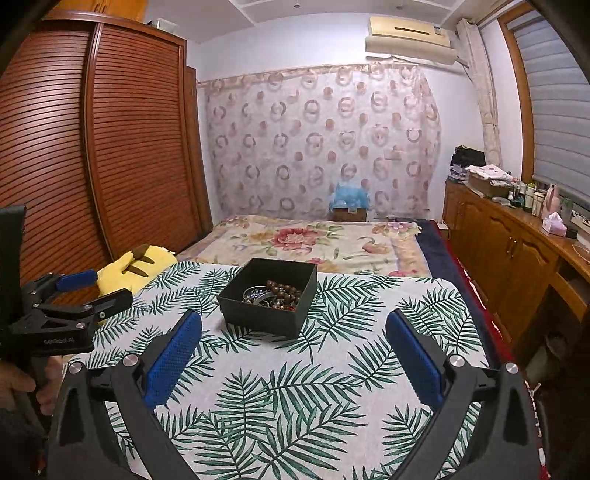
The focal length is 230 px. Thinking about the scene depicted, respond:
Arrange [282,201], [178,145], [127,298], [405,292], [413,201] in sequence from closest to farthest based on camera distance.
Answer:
1. [127,298]
2. [405,292]
3. [178,145]
4. [413,201]
5. [282,201]

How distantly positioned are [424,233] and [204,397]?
1.398 m

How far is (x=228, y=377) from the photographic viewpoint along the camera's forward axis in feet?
0.860

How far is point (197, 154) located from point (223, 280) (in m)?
2.018

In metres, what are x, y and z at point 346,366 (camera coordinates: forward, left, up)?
(0.267, -0.069, -0.154)

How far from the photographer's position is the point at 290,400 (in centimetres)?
22.9

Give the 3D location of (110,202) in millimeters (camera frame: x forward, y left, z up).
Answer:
(748, 810, 207)

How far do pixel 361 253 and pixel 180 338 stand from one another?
43.83 inches

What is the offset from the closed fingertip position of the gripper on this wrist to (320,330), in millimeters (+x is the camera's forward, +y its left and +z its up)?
(203, -39, -87)

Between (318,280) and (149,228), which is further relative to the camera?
(149,228)

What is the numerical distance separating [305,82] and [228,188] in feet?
4.496

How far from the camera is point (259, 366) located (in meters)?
0.279

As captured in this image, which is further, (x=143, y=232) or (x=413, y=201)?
(x=413, y=201)

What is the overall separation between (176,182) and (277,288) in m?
1.170

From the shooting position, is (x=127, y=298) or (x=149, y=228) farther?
(x=149, y=228)

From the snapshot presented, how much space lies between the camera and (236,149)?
212.4cm

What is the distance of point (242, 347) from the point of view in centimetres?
31.0

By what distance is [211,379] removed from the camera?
256 millimetres

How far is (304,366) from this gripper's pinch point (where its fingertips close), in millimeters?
188

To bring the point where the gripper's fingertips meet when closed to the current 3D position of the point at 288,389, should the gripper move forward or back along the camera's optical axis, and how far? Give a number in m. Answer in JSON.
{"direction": "forward", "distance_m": 0.114}

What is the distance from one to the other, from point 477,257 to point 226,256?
171.0 centimetres

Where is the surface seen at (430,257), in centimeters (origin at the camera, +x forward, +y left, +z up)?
(101.4, -69.8, -4.0)

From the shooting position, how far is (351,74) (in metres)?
1.591

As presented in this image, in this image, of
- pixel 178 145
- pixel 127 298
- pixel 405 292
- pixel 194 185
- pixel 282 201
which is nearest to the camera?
pixel 127 298

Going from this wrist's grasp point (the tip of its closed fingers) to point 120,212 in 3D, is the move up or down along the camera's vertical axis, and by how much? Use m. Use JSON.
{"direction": "up", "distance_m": 0.207}

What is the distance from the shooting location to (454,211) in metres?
1.681

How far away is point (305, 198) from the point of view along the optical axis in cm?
221.8
